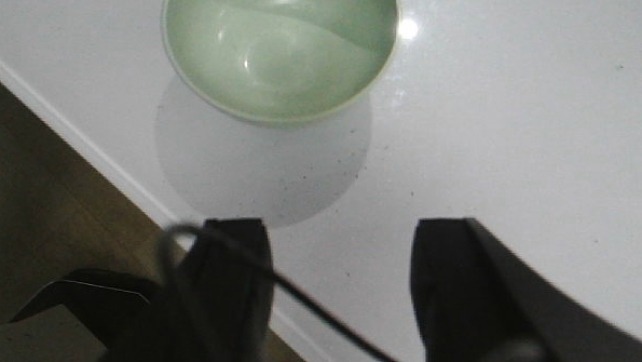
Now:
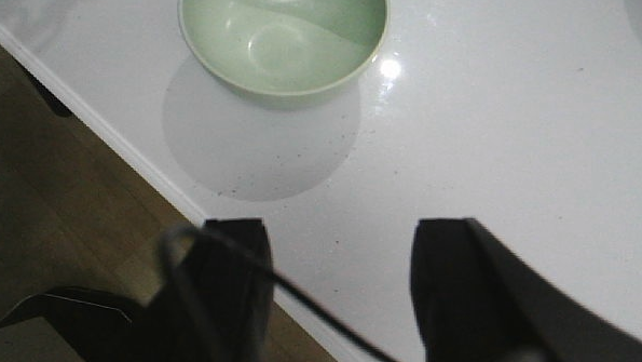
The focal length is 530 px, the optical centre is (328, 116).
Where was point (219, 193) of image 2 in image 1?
hidden
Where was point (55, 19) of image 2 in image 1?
[34, 31]
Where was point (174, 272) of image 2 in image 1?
on the gripper
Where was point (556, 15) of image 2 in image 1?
[590, 2]
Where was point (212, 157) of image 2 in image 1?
[209, 182]
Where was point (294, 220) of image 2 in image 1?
[300, 252]
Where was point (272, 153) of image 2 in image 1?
[275, 176]
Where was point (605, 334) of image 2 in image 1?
on the gripper
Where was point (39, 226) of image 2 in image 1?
[57, 210]
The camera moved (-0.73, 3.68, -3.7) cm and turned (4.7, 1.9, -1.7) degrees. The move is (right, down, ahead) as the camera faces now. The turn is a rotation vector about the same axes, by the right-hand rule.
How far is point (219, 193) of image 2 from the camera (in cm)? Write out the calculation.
Same point in image 1: hidden, so can't triangulate
Depth by eye ≈ 34.3 cm
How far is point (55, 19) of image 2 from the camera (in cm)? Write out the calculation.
Same point in image 1: (34, 31)
Lens distortion: small
Corrected for the turn = (34, 31) rotated by (-4.7, -1.9, 1.7) degrees = (16, 65)
Shift in y = 65 - 19 = 46 px
Pixels from centre = 65 - 116 = -51 px
Depth = (focal length * move down - pixels from centre * move ahead) / shift = (530 * 3.68 - (-51) * (-3.7)) / 46 = (1950.4 - 188.7) / 46 = 1761.7 / 46 = 38.3 cm
